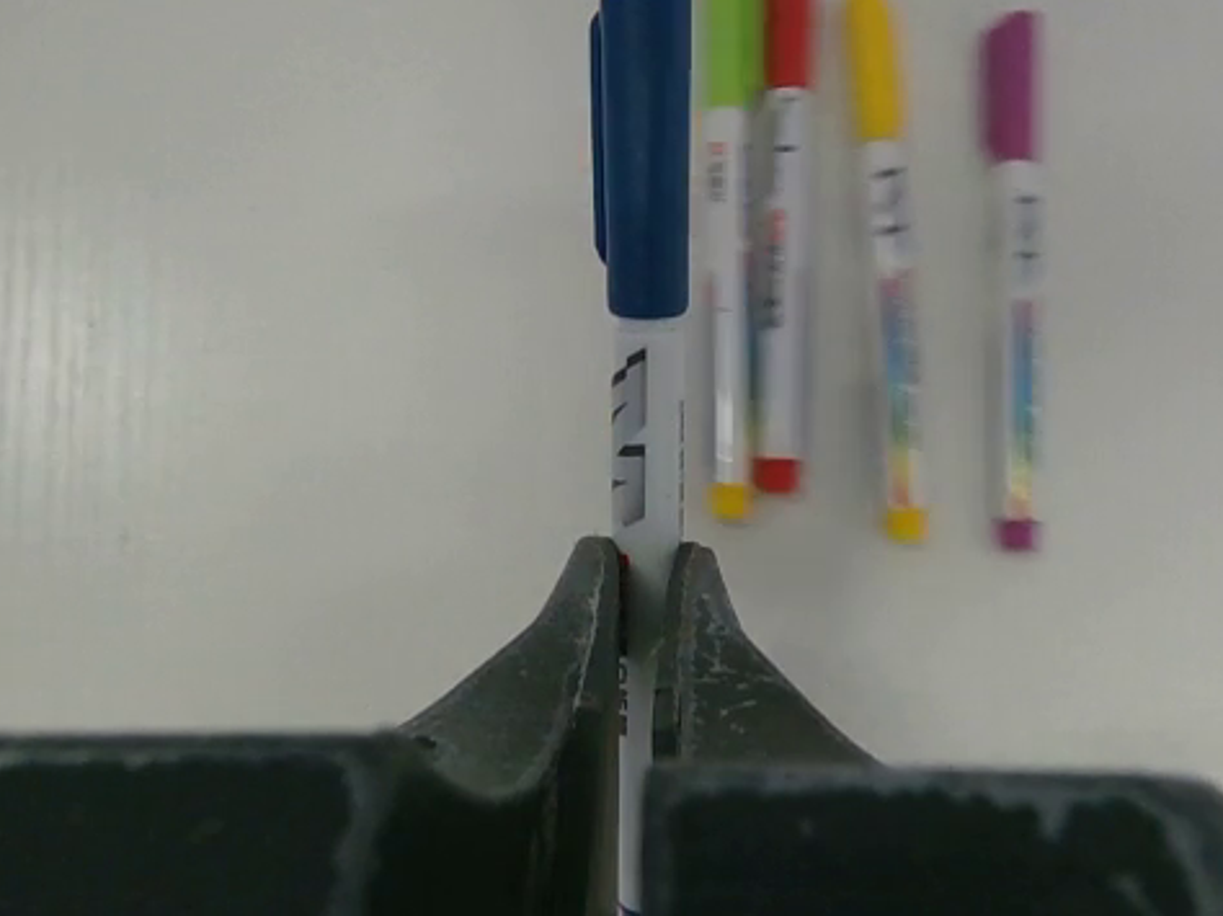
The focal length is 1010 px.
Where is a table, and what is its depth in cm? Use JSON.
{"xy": [187, 339], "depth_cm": 22.2}
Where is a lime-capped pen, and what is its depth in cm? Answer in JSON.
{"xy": [728, 248], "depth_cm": 24.0}
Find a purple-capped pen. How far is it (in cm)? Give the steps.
Location: (1015, 287)
Edges: (1007, 17), (1021, 551)
Size in the image = √((1021 − 1007)² + (551 − 17)²) = 534 px
Real size ≈ 13.8 cm
Distance from the camera = focal length × real size / size in the image = 1010 × 13.8 / 534 = 26.1 cm
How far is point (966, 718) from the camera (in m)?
0.243
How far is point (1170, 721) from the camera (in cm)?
25.2
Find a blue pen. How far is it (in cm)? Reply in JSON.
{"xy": [646, 378], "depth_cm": 13.1}
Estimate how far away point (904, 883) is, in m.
0.031
